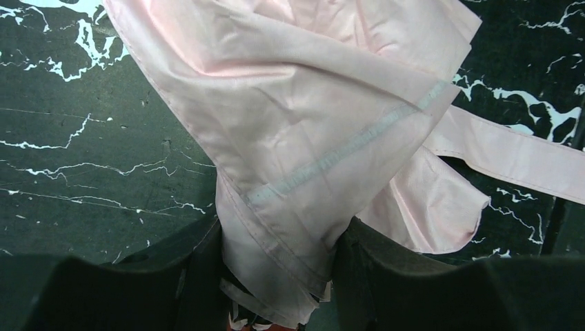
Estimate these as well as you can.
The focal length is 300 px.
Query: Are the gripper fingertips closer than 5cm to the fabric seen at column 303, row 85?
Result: No
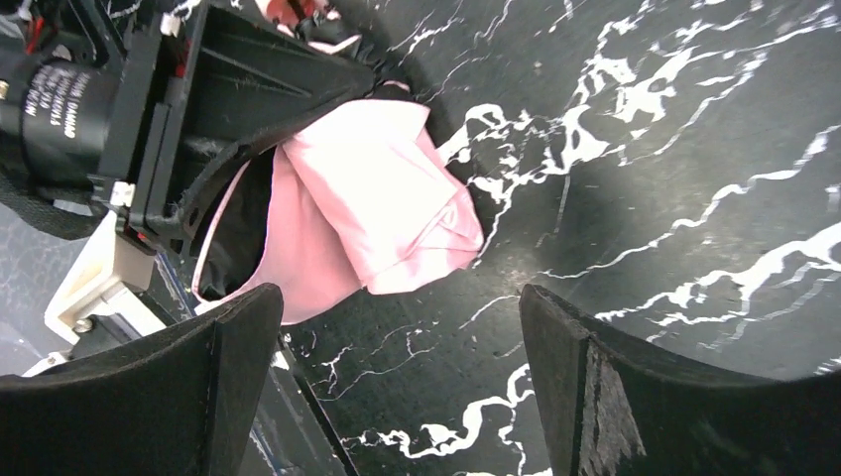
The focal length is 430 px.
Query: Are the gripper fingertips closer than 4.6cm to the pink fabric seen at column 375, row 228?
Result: No
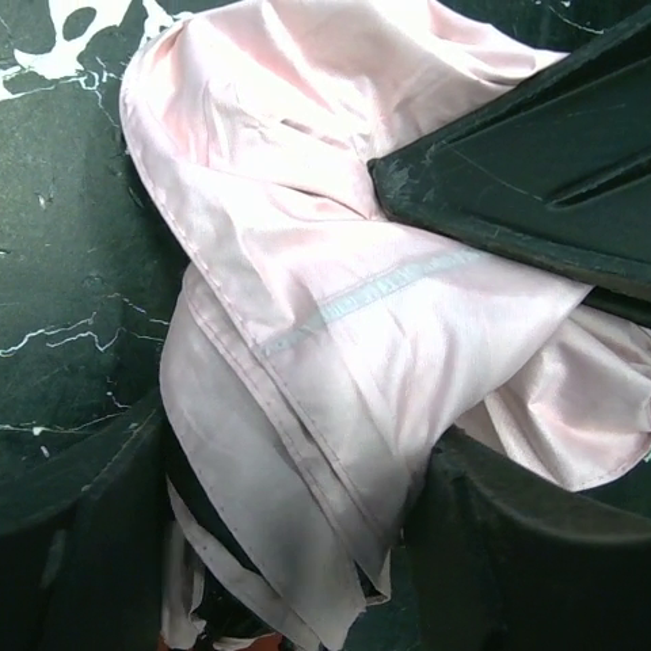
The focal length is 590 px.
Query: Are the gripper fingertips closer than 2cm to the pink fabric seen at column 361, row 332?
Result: No
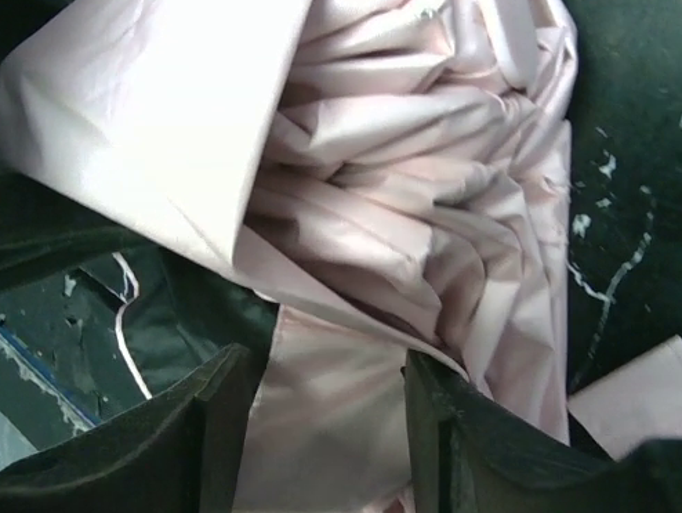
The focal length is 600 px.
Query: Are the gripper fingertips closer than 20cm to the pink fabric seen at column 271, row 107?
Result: Yes
